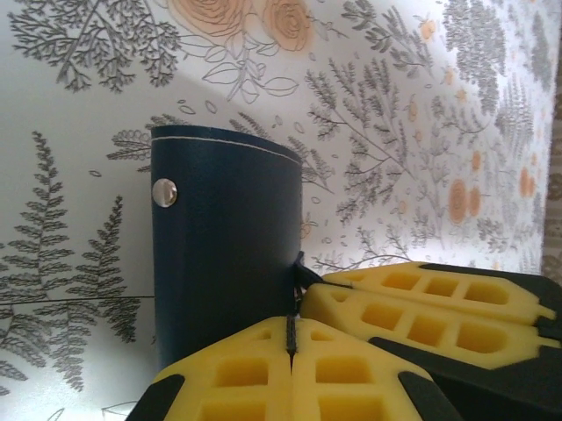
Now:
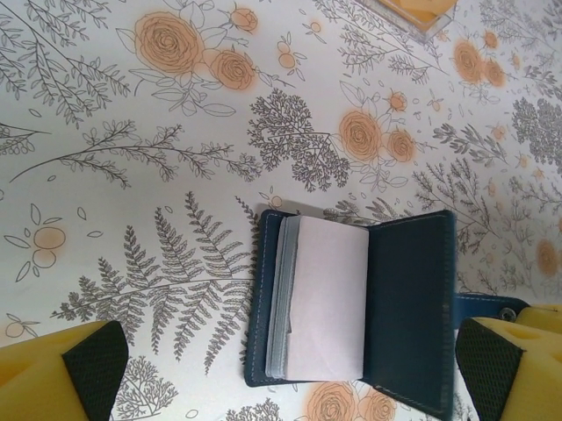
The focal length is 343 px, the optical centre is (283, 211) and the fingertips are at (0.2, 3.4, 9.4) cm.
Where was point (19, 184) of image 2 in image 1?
out of view
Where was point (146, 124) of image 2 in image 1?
out of view
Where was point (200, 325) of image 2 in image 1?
out of view
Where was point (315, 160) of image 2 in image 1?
[88, 13]
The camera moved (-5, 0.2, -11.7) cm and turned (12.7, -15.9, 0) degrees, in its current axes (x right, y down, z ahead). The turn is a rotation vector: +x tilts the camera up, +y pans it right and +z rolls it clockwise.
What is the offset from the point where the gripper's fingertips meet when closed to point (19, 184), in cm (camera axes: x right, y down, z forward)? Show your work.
Match in image 1: out of view, so can't triangulate
Depth ≈ 16.3 cm
Right of the camera ≈ -12.7 cm
Down from the camera ≈ -1.3 cm
From the fingertips = (right, down, depth) − fingertips = (-12.7, -1.3, 16.3) − (0.2, 3.4, 9.4) = (-12.9, -4.7, 6.9) cm
Is that point where the fingertips would close? no
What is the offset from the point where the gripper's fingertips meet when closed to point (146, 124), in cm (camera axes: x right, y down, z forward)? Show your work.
Match in image 1: out of view, so can't triangulate
Depth ≈ 19.3 cm
Right of the camera = (x − centre x) × depth ÷ focal length = (146 − 283) × 19.3 ÷ 343 = -7.7 cm
Down from the camera = (y − centre y) × depth ÷ focal length = (124 − 211) × 19.3 ÷ 343 = -4.9 cm
From the fingertips = (right, down, depth) − fingertips = (-7.7, -4.9, 19.3) − (0.2, 3.4, 9.4) = (-7.9, -8.3, 9.9) cm
Is that point where the fingertips would close? no
